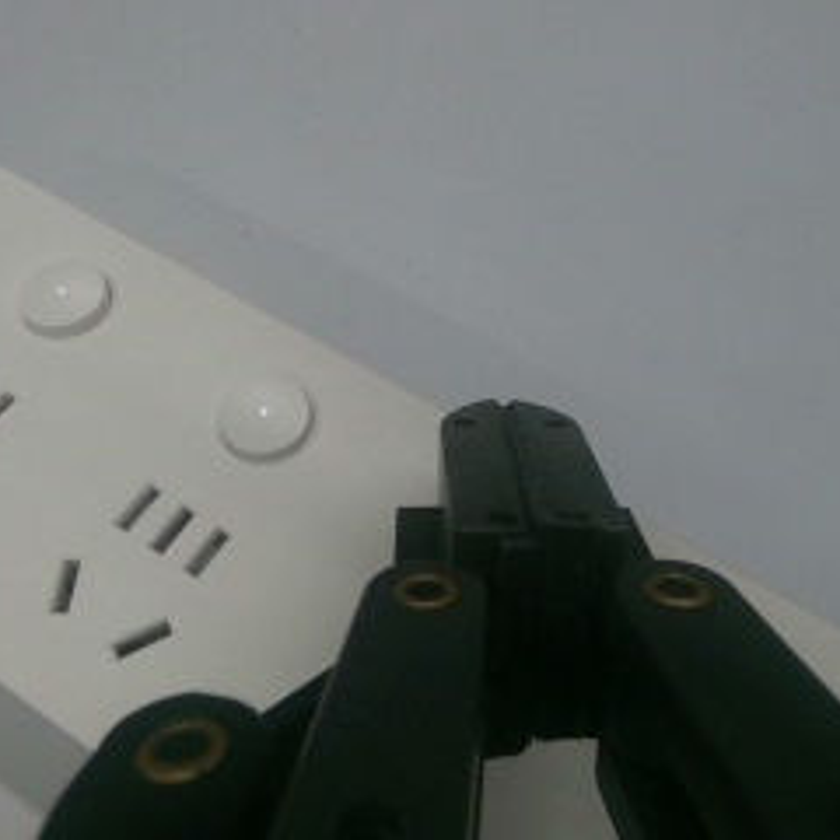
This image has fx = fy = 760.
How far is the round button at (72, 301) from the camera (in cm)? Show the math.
Physical size ≈ 1.5 cm
Edges: (19, 301), (110, 301)
Apparent size = 110 − 19 = 91 px
Distance from the camera = focal length × physical size ÷ apparent size = 760 × 1.5 ÷ 91 = 12.5 cm
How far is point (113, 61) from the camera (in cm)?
20.3
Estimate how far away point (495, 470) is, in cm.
8.5
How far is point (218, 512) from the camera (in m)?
0.110
